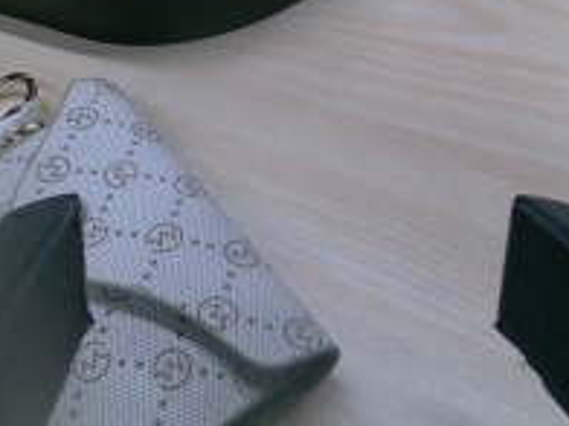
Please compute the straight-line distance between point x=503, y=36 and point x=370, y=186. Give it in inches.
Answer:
Roughly 2.8 in.
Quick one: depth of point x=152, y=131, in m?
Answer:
0.171 m.
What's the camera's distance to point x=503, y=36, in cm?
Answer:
Around 20.2 cm.
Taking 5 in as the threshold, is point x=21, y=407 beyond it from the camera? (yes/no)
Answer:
No
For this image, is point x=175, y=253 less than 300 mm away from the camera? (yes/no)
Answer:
Yes
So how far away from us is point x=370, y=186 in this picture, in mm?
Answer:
Its depth is about 177 mm.
